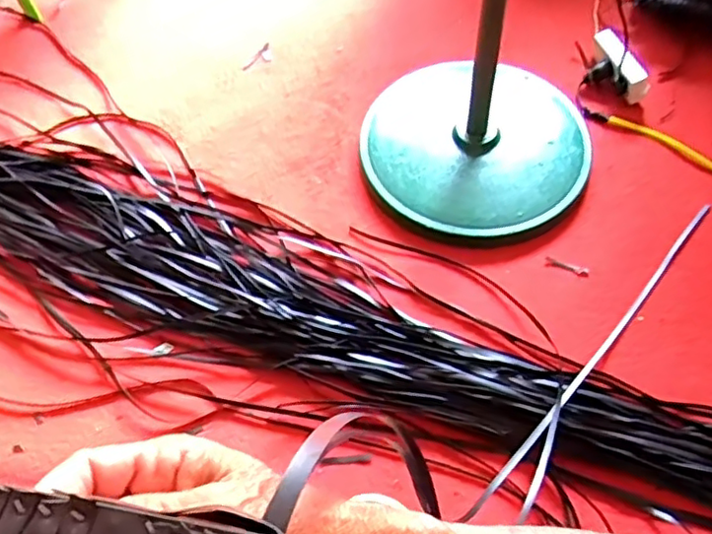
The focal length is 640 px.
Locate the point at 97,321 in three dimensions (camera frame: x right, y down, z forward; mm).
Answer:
(-395, 89, 999)

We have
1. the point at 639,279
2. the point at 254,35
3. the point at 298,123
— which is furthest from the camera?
the point at 254,35

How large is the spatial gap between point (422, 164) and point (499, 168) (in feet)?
0.420

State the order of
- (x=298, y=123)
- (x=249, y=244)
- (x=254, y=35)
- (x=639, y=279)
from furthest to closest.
(x=254, y=35)
(x=298, y=123)
(x=249, y=244)
(x=639, y=279)

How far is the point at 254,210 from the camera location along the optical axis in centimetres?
109.4

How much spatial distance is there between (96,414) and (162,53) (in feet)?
2.427

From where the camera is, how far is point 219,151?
1171 mm

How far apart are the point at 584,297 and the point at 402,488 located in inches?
15.65

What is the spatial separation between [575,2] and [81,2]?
39.36 inches

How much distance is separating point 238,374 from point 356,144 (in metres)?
0.460

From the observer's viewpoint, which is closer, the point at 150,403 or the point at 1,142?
the point at 150,403

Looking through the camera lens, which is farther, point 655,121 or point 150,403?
point 655,121

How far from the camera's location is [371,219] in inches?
42.01

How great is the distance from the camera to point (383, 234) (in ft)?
3.424

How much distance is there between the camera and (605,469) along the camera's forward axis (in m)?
0.828

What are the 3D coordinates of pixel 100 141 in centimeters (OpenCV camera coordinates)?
(-45.4, -21.8, 119.6)

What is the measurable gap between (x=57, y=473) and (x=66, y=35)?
133.3cm

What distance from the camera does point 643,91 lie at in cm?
110.1

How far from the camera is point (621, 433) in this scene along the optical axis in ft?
2.715

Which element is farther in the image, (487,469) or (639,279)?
(639,279)

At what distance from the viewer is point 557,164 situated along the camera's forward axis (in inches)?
41.35

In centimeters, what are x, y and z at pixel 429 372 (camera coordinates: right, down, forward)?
(10.6, 15.4, 89.0)

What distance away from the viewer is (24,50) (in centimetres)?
133.9
